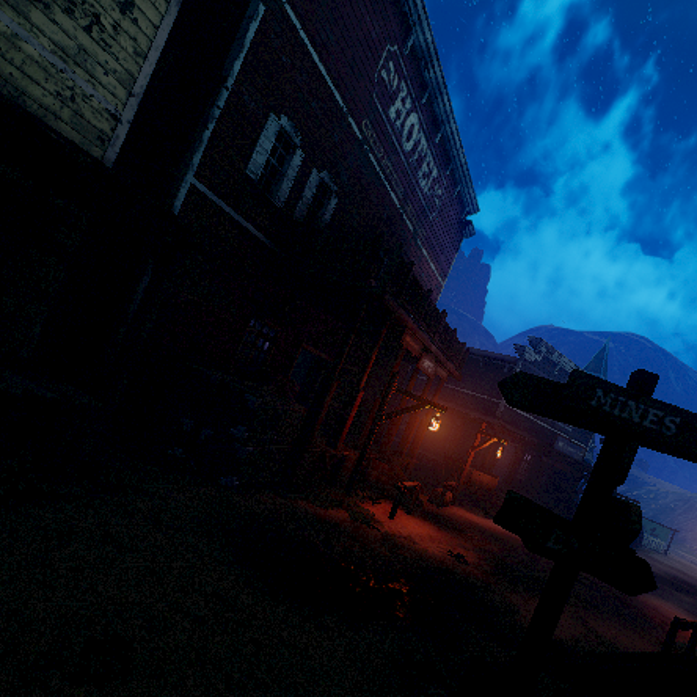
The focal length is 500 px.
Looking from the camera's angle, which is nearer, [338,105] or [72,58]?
[72,58]

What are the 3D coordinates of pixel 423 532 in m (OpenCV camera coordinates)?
(1.87, 4.53, 11.74)

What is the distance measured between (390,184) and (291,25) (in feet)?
20.8

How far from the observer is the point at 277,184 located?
12.2 meters

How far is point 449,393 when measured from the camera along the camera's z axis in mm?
28400

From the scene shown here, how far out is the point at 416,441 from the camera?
19.7m

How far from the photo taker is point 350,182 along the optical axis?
580 inches

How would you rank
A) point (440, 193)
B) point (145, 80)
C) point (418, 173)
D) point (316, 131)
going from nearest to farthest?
1. point (145, 80)
2. point (316, 131)
3. point (418, 173)
4. point (440, 193)

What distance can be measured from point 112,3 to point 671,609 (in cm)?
1976

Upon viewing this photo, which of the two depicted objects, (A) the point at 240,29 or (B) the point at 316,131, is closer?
(A) the point at 240,29

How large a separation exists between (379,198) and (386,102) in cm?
262

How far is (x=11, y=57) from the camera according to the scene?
7.11 m

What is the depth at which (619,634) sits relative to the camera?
362 inches

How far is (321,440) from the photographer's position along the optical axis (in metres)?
13.4

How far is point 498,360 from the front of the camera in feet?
86.2

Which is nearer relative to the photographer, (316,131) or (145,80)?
(145,80)

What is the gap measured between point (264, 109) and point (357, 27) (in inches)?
149

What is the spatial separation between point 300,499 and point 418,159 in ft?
41.6

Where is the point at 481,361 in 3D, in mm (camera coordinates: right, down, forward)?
(7498, 825, 27336)

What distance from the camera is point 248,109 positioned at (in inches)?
425

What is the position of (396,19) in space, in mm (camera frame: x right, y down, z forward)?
(1388, -8576, 14186)

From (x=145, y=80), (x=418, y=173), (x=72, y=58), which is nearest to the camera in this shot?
(x=72, y=58)

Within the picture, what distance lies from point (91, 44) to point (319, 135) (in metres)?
5.87
